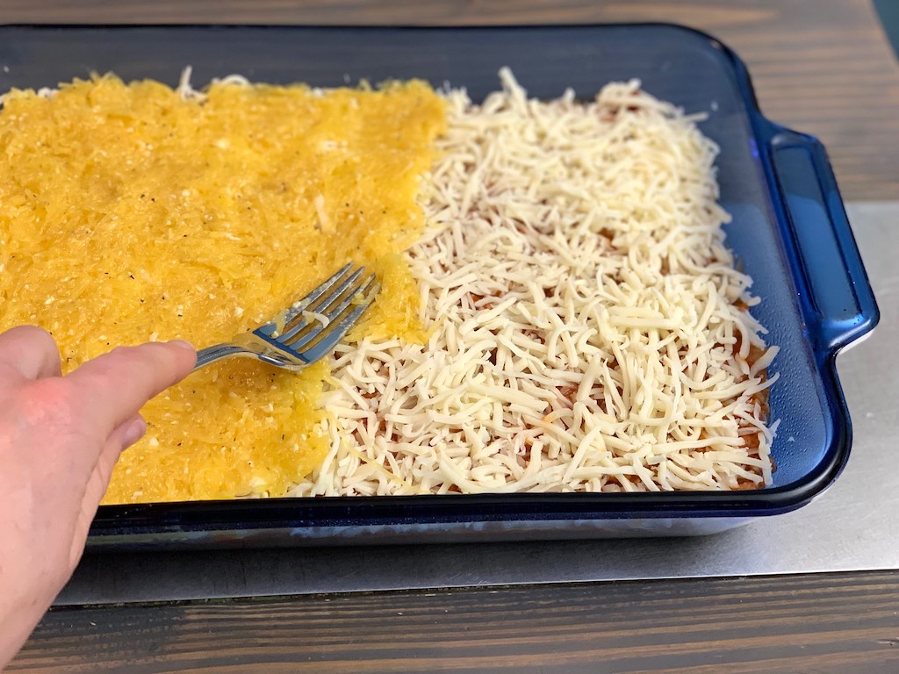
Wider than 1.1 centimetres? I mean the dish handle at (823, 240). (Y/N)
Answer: Y
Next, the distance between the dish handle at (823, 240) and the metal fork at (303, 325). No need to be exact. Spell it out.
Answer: twenty-three centimetres
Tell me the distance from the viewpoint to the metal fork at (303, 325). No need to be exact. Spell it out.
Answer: forty-seven centimetres
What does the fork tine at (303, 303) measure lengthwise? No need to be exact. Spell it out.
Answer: five centimetres
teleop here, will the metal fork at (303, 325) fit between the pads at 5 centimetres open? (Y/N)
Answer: Y
